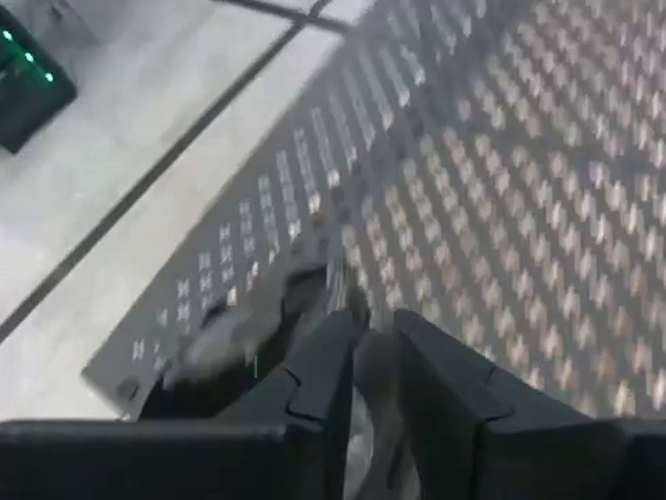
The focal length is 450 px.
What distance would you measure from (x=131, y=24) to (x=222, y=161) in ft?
4.813

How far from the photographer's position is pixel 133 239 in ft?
5.754

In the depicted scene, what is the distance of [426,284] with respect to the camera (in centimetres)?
17.3

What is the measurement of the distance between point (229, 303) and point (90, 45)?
10.185 ft

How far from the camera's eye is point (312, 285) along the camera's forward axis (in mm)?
186

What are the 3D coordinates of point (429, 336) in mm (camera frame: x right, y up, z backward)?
(19, -17, -89)

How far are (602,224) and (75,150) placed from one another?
8.107ft

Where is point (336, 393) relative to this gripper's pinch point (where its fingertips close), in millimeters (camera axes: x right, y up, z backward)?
(-10, -2, 42)

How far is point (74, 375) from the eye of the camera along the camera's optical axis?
151.5cm

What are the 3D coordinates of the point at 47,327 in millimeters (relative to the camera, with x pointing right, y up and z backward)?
(-1068, -288, -1666)

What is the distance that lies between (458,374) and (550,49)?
19.7 centimetres

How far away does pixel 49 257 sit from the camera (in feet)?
6.106

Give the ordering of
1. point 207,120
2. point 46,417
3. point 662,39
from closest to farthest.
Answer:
1. point 662,39
2. point 46,417
3. point 207,120

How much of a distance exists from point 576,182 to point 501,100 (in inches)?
2.14

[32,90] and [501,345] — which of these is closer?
[501,345]

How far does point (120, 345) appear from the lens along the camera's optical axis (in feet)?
0.651

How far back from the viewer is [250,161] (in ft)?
0.762

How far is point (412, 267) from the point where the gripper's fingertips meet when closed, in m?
0.073

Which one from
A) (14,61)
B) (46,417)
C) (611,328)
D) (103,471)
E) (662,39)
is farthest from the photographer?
(14,61)

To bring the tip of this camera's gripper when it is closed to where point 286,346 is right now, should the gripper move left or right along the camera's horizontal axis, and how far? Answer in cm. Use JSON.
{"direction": "left", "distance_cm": 2.8}

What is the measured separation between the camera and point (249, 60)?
6.868 ft

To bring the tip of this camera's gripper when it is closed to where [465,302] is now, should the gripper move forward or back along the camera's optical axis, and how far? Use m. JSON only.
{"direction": "forward", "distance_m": 0.055}

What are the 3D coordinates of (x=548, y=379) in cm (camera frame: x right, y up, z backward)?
(6.9, -4.1, -14.2)

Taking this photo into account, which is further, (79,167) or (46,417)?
(79,167)

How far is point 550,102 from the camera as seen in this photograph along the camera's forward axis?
19.5 cm

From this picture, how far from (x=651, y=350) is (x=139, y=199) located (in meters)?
1.960
